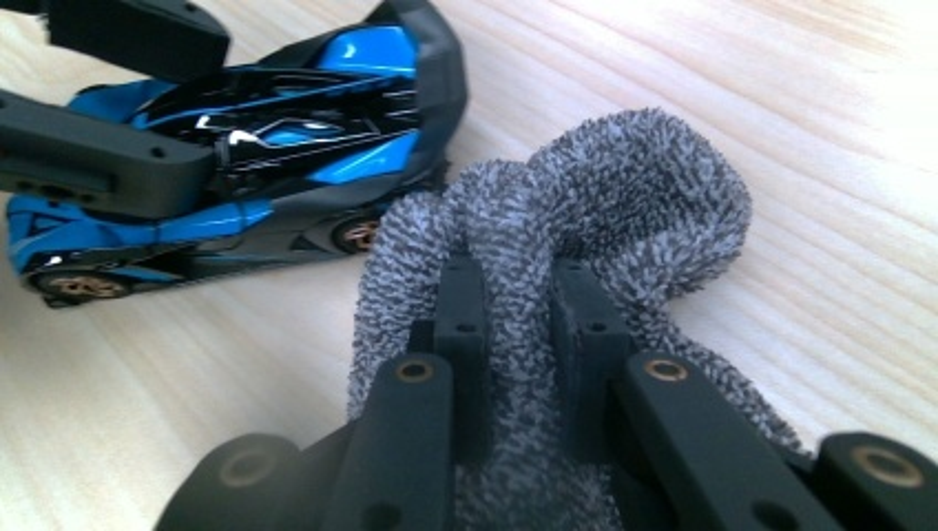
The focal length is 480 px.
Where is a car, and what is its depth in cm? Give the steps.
Position in the image: (324, 122)
Endpoints: (211, 70), (268, 266)
Size in pixels = sqrt((268 - 211)^2 + (266 - 70)^2) = 204 px
True size ≈ 5.8 cm
Distance from the camera = focal length * true size / size in pixels = 480 * 5.8 / 204 = 13.6 cm
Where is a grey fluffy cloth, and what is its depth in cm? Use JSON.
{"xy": [622, 200], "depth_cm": 8.8}
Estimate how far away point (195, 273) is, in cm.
14.1
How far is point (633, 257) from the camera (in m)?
0.088
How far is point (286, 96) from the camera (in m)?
0.128
